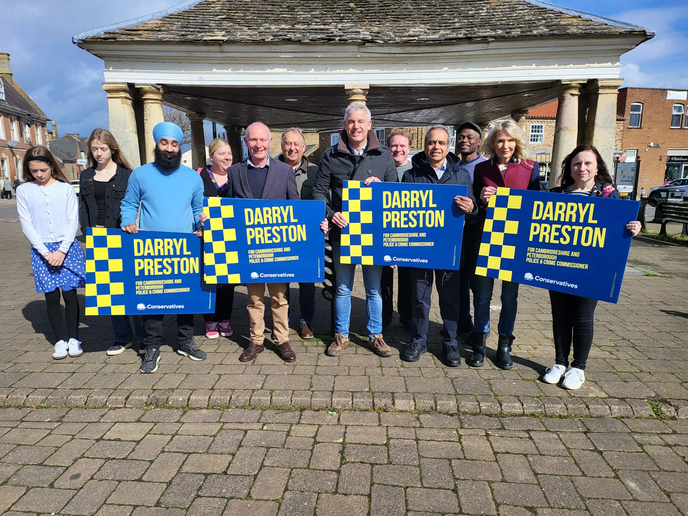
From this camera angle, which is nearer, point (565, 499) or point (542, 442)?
point (565, 499)

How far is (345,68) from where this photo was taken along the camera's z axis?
9492 mm

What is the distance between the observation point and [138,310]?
378 centimetres

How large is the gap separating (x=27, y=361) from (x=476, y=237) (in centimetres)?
451

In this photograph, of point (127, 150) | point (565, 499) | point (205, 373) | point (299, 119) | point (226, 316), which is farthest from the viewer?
point (299, 119)

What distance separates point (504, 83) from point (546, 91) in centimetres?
205

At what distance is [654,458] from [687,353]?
2214 mm

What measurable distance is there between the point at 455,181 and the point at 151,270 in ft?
9.56

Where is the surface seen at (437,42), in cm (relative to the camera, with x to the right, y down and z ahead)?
(207, -476, 899)

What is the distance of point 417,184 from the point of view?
3.64 metres

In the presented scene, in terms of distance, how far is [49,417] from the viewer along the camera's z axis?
10.2 feet

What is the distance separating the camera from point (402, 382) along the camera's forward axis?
353 centimetres

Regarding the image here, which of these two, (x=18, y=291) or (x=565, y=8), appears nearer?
(x=18, y=291)

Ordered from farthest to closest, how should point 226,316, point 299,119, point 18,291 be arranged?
point 299,119, point 18,291, point 226,316

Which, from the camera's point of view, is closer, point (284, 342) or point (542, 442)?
point (542, 442)

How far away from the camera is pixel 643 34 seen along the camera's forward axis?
28.4 ft

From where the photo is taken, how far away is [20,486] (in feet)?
7.79

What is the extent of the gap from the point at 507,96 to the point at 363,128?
34.0 feet

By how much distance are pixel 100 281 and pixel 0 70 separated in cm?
6496

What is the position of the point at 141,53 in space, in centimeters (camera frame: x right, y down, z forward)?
(-448, -454, 900)

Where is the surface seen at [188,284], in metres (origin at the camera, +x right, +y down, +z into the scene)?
(-1.46, 0.25, 3.84)

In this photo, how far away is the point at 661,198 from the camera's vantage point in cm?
1806

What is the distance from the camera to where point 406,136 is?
4574mm
